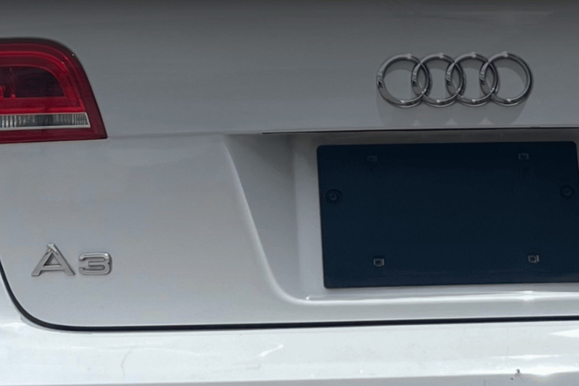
Prompt: Calculate the distance from the surface at (531, 160) to the audi four rings emblem at (454, 80). [meters]
Response: 0.15 m or so.

Prompt: Calculate the distance from the surface at (79, 257) to the a3 badge at (63, 265). [meters]
Response: 0.02 m or so.

Prompt: Calculate the distance from the surface at (153, 271) to the surface at (292, 134). [meters]
Response: 0.23 m or so.

Prompt: How far back from the lens is the audi four rings emblem at (454, 80), in meters?
Response: Its depth is about 1.34 m.

